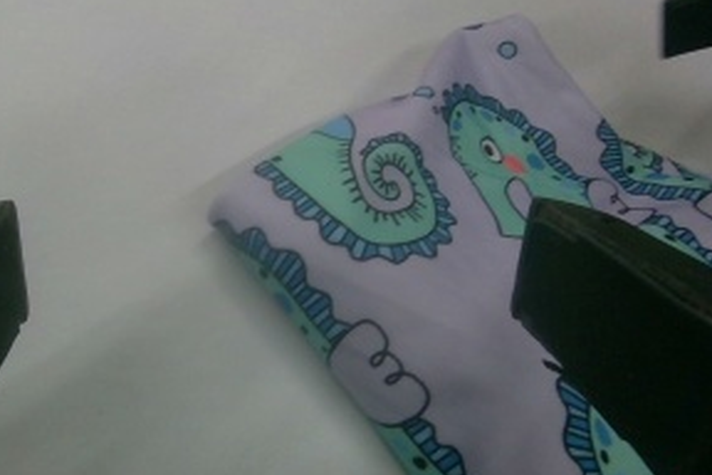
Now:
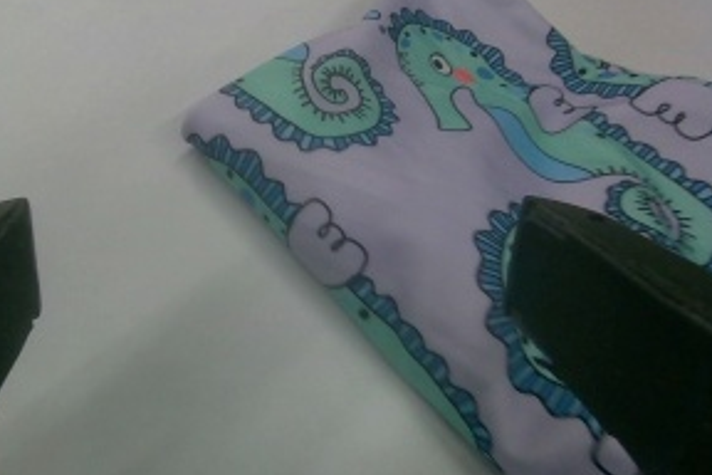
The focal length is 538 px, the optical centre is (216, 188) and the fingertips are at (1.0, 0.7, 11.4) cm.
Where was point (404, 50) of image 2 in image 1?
[455, 134]
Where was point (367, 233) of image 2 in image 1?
[429, 369]
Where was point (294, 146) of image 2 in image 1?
[345, 253]
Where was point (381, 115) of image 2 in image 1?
[437, 214]
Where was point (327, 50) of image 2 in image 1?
[377, 133]
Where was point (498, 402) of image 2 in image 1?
out of view
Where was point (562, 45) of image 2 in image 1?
[612, 139]
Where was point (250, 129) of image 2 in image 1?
[293, 226]
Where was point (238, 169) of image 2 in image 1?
[275, 270]
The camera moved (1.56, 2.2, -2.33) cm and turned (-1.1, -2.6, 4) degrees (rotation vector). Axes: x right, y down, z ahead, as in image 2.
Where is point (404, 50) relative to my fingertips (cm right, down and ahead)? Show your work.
In image 1: (455, 134)
Lens distortion: small
Corrected for the turn = (455, 134) rotated by (1.1, 2.6, -4) degrees = (481, 104)
Disparity in x = 481 - 404 = 77 px
Pixels from centre = 481 - 216 = 265 px
Depth = (focal length * move right - pixels from centre * move ahead) / disparity = (538 * 1.56 - 265 * (-2.33)) / 77 = (839.28 - (-617.45)) / 77 = 1456.73 / 77 = 18.9 cm
Right of the camera = (x - centre x) * depth / focal length = (404 - 216) * 18.9 / 538 = 6.6 cm
Down from the camera = (y - centre y) * depth / focal length = (50 - 188) * 18.9 / 538 = -4.8 cm
From the fingertips = (right, down, depth) - fingertips = (6.6, -4.8, 18.9) - (1.0, 0.7, 11.4) = (5.6, -5.5, 7.5) cm
Would closing now pinch that exact spot? no
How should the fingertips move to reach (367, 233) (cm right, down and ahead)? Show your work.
In image 1: (429, 369)
Lens distortion: small
Corrected for the turn = (429, 369) rotated by (1.1, 2.6, -4) degrees = (468, 345)
Disparity in y = 345 - 233 = 112 px
Pixels from centre = 345 - 188 = 157 px
Depth = (focal length * move down - pixels from centre * move ahead) / disparity = (538 * 2.2 - 157 * (-2.33)) / 112 = (1183.6 - (-365.81)) / 112 = 1549.41 / 112 = 13.8 cm
Right of the camera = (x - centre x) * depth / focal length = (367 - 216) * 13.8 / 538 = 3.9 cm
Down from the camera = (y - centre y) * depth / focal length = (233 - 188) * 13.8 / 538 = 1.2 cm
From the fingertips = (right, down, depth) - fingertips = (3.9, 1.2, 13.8) - (1.0, 0.7, 11.4) = (2.9, 0.5, 2.4) cm
Would closing now pinch that exact spot? no
